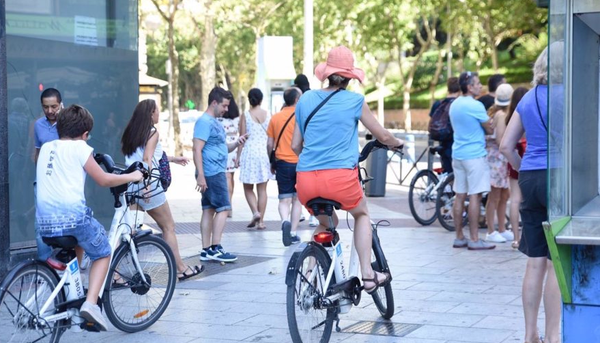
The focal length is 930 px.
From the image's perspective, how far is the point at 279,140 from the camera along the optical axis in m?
9.97

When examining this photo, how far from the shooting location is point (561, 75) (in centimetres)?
401

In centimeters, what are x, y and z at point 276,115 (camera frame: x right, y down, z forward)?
(-26, -60, 1000)

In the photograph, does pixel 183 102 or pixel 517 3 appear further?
pixel 183 102

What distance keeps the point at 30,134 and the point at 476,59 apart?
4752cm

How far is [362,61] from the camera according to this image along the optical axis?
49.1 metres

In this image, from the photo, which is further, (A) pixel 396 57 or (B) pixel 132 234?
(A) pixel 396 57

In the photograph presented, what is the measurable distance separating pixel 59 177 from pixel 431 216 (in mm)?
7174

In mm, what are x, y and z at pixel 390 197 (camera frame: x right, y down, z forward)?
(1519, 440, 15535)

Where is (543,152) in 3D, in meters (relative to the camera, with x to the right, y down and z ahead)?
(1.42, -0.11, 5.43)

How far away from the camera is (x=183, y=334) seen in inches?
244

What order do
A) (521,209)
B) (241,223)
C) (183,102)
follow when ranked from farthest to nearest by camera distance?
1. (183,102)
2. (241,223)
3. (521,209)

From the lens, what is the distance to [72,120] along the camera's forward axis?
549 cm

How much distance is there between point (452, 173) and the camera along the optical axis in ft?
36.2

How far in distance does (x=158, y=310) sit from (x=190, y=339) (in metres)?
0.57

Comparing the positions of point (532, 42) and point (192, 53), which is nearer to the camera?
point (532, 42)

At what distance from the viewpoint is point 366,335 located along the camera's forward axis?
239 inches

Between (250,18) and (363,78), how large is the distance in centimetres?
3665

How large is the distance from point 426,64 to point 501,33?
18.7 metres

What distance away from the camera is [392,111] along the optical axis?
59960 millimetres

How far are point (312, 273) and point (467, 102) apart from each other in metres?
4.62

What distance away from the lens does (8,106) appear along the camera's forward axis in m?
8.63

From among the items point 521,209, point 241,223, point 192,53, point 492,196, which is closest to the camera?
point 521,209
